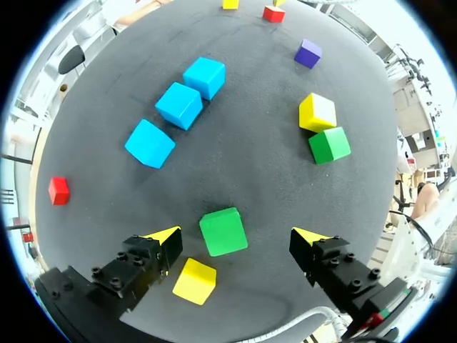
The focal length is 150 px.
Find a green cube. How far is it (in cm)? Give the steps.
Location: (223, 231)
Opposite edges: (203, 237), (243, 226)
Size in pixels = √((243 − 203)² + (237 − 226)²) = 41 px
Actual size ≈ 3.0 cm
Distance = focal length × actual size ÷ size in pixels = 150 × 3.0 ÷ 41 = 11.0 cm
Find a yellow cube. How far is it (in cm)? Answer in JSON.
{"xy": [196, 281], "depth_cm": 9.9}
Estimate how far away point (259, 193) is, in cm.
13.9
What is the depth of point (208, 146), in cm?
13.9
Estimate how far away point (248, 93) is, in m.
0.148
